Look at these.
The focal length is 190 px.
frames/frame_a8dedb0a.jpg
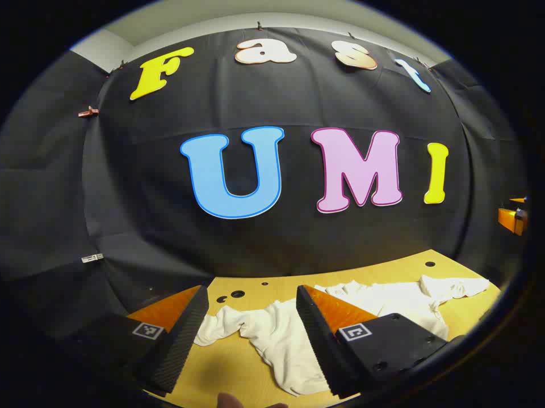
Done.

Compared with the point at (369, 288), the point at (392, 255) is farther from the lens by 142 millimetres.
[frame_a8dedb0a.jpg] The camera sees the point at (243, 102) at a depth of 513 millimetres.
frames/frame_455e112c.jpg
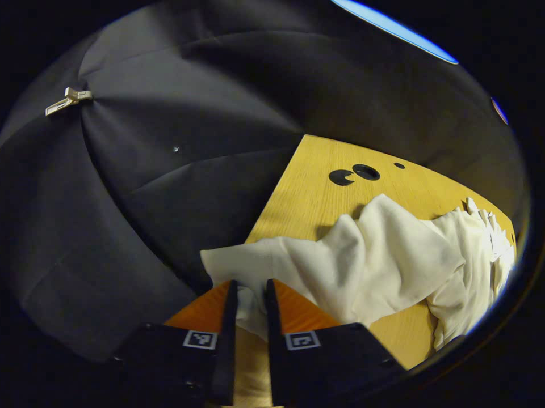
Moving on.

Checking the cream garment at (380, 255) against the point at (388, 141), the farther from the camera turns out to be the point at (388, 141).
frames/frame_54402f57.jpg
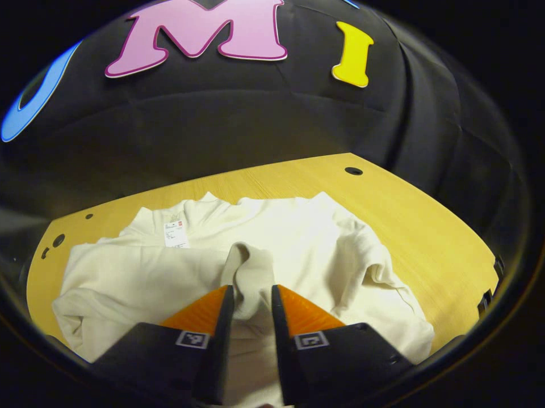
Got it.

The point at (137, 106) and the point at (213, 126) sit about 178 millimetres from each other.
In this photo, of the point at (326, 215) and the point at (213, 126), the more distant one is the point at (213, 126).
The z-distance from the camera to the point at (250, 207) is 322 millimetres.
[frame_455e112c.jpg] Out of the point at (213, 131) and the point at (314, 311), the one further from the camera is the point at (213, 131).
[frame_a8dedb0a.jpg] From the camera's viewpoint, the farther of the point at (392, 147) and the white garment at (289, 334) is the point at (392, 147).
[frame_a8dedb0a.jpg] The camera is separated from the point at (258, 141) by 538 millimetres.
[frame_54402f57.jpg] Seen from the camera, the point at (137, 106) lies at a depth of 226 millimetres.
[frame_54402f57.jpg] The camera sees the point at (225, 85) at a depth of 282 millimetres.
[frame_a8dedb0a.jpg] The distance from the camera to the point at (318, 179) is 573 millimetres.
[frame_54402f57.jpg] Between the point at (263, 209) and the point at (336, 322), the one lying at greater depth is the point at (263, 209).
